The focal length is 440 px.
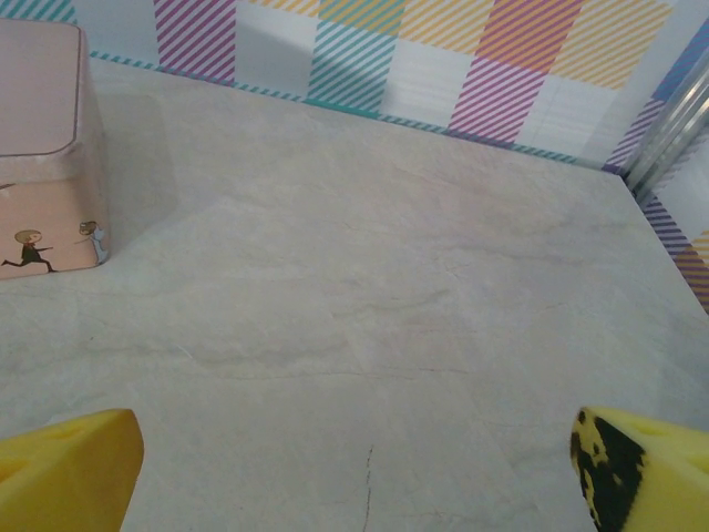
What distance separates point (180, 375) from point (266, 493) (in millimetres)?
81

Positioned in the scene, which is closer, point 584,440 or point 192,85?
point 584,440

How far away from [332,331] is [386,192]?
17.0 centimetres

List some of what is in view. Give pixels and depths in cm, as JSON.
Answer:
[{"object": "pink tin", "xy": [44, 166], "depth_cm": 22.2}]

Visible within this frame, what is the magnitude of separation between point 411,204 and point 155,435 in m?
0.277

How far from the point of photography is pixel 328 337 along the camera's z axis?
0.281 meters

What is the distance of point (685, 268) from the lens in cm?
47.9

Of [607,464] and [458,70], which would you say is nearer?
[607,464]

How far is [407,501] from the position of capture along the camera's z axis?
0.221 metres

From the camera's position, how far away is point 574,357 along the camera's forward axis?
0.311 m

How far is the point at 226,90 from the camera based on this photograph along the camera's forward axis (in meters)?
0.477

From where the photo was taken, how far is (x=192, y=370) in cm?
24.7

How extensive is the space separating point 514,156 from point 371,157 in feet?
0.600

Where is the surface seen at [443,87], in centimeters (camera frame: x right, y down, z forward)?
(11.0, -21.1, 50.6)

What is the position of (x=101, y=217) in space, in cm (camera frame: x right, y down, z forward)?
(-15.7, -3.1, 27.3)

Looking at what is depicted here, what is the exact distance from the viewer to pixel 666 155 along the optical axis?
517mm

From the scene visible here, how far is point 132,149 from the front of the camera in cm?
37.4

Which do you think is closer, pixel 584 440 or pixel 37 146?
pixel 584 440
